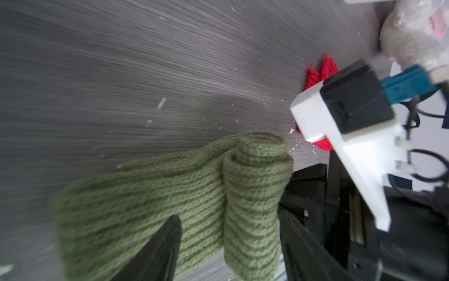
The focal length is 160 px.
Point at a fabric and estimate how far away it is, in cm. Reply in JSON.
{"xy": [220, 184], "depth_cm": 13.0}
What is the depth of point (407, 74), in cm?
7.9
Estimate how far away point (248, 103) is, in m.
0.174
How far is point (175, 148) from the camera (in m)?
0.135
